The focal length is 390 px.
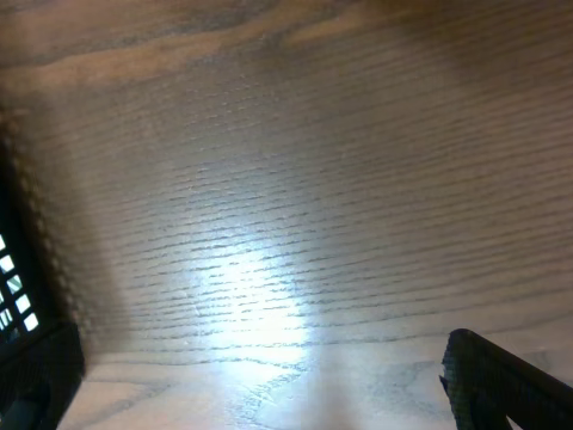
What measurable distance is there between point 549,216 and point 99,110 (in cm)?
22.9

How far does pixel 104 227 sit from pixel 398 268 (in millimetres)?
163

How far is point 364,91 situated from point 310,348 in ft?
0.474

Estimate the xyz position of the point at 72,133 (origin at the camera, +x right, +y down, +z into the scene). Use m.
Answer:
(-0.114, -0.044, 0.197)

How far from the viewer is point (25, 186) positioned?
209 mm

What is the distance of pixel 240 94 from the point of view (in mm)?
185

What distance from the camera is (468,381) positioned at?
87 mm

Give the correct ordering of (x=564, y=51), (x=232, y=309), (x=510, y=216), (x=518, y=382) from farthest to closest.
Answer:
(x=232, y=309)
(x=510, y=216)
(x=564, y=51)
(x=518, y=382)

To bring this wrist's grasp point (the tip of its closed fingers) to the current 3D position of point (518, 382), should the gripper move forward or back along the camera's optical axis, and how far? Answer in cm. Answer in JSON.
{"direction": "back", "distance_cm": 2.3}

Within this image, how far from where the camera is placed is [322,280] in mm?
214

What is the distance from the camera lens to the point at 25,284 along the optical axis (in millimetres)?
209

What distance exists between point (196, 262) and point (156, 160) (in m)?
0.060

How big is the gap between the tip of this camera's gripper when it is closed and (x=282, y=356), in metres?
0.146

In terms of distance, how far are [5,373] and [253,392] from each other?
0.195 meters

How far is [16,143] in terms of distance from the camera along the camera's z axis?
0.202 m

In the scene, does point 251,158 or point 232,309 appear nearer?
point 251,158

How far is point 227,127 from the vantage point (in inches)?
7.51

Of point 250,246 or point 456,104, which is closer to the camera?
point 456,104

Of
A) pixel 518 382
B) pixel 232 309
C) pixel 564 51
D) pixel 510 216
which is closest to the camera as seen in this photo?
pixel 518 382

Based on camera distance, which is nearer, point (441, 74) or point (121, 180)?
point (441, 74)

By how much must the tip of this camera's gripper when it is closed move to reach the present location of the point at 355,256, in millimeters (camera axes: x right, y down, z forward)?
(43, -13, 113)

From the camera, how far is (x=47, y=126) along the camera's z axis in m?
0.197

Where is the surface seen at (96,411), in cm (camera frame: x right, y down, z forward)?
(-13.3, 13.7, 26.0)

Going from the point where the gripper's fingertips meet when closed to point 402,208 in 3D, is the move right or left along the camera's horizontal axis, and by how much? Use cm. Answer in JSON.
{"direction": "right", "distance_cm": 6.5}

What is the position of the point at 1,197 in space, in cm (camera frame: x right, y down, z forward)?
(-15.8, -1.0, 20.3)

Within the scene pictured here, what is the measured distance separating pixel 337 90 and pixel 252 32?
4.7 centimetres

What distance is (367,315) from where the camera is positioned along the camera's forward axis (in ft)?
0.717
